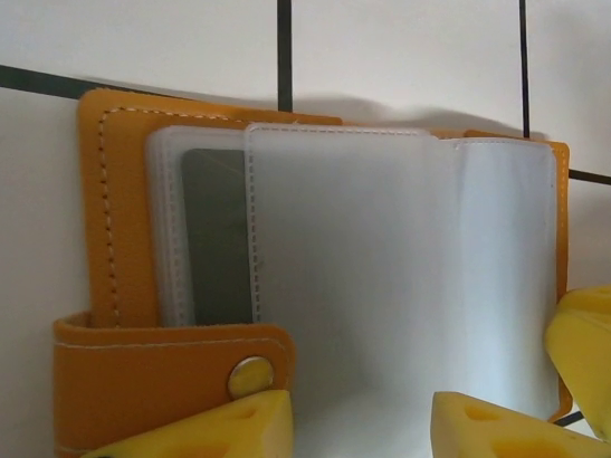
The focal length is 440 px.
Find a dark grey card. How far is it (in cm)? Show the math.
Pixel: (218, 237)
Edge pixels: (211, 150), (221, 323)
Apparent span = √((221 - 211)² + (323 - 150)²) = 173 px
Real span ≈ 3.4 cm
Depth = focal length × real span / apparent span = 440 × 3.4 / 173 = 8.6 cm
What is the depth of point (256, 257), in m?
0.091
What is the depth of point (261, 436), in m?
0.072
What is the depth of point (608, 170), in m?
0.202
